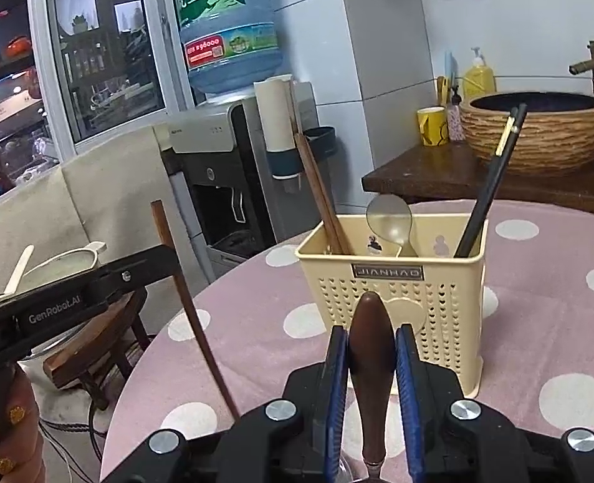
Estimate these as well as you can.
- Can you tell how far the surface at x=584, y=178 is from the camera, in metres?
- Approx. 0.607 m
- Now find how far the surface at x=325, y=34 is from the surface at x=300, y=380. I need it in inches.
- Approx. 37.7 in
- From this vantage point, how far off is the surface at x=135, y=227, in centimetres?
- Approx. 104.2 cm
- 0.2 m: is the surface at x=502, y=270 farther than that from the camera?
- Yes
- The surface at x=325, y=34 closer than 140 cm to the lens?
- Yes
